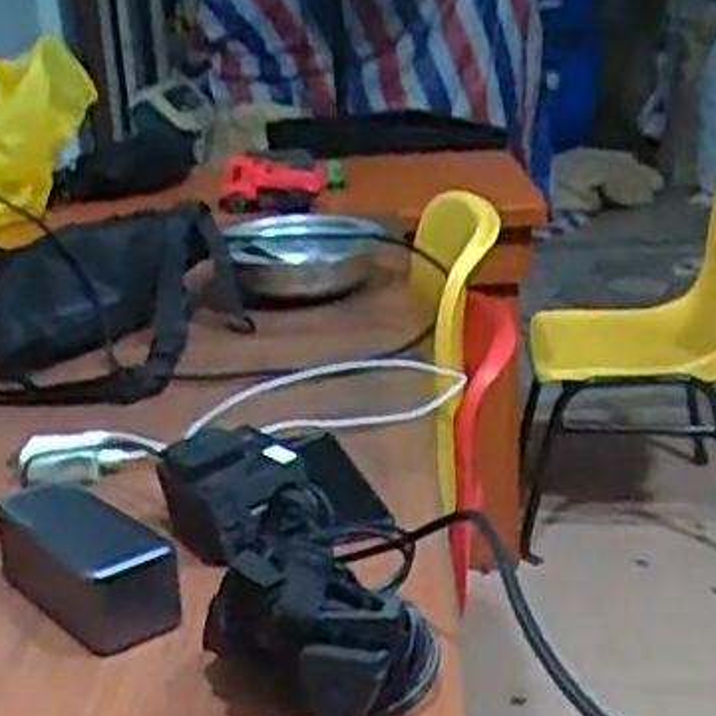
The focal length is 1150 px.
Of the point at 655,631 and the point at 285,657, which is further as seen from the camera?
the point at 655,631

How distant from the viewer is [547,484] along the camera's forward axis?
7.047 ft

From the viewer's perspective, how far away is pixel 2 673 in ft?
1.900

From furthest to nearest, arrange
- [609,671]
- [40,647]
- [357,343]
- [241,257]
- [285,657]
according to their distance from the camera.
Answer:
[609,671] > [241,257] > [357,343] > [40,647] > [285,657]

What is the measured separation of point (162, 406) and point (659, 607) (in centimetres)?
111.8

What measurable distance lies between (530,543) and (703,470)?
1.608ft

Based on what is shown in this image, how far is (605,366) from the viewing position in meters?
1.839

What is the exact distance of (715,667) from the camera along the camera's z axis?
1686 millimetres

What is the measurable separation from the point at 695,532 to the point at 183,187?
1.111 metres

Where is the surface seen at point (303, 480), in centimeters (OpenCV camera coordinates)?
(-3.3, 7.3, 68.5)

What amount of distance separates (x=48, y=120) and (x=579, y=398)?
1.164 m

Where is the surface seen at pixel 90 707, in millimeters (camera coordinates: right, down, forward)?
(-131, 171, 551)

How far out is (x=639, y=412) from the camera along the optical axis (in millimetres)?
2492

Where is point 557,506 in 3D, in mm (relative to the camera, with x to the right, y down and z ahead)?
(367, 273, 2111)

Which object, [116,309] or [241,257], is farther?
[241,257]

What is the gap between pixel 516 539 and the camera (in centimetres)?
197.0

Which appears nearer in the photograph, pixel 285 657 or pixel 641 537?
pixel 285 657

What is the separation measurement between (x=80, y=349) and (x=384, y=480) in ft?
1.258

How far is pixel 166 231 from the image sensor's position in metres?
1.173

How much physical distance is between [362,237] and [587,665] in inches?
31.65

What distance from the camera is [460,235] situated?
1.174 metres

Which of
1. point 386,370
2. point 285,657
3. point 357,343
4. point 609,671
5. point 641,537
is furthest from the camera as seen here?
point 641,537

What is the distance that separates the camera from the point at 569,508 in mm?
2104
